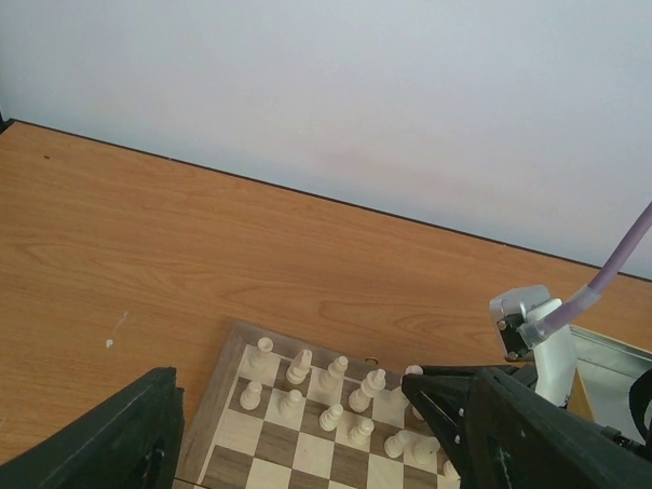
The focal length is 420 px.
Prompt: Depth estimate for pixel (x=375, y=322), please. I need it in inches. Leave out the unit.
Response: 19.1

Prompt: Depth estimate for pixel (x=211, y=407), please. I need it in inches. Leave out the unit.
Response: 13.2

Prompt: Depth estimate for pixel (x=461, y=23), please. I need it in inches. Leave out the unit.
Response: 18.9

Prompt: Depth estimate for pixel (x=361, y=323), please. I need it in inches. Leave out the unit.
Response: 18.8

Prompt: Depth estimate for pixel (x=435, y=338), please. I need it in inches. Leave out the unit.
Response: 19.5

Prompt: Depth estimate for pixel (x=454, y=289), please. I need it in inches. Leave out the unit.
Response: 22.2

